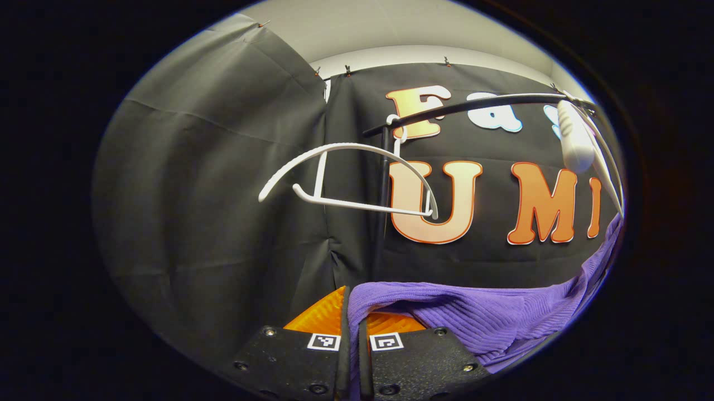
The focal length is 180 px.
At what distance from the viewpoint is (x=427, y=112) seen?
0.752 ft

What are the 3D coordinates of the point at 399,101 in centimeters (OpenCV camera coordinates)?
(18.6, -49.7, 63.2)

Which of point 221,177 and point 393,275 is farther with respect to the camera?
point 393,275

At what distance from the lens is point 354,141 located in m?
0.749

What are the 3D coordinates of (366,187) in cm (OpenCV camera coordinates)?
(4.4, -7.2, 73.9)

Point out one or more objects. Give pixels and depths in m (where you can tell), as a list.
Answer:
- bare white hanger [346, 179]
- purple ribbed garment [491, 314]
- black upright post [385, 178]: 0.312 m
- black rail [462, 105]: 0.186 m

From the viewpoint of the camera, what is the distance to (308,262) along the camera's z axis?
2.079 feet

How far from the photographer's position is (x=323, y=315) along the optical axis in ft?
0.290

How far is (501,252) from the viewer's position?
400 mm

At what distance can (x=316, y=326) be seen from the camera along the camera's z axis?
75 millimetres

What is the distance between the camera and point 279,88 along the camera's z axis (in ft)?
1.641

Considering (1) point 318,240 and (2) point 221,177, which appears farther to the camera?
(1) point 318,240

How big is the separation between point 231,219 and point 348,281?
57.9 centimetres

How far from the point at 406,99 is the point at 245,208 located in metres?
0.754

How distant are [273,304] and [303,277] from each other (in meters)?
0.176

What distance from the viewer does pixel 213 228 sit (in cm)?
31.9

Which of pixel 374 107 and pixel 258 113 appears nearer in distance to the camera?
pixel 258 113

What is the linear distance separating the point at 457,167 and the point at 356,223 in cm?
45.7
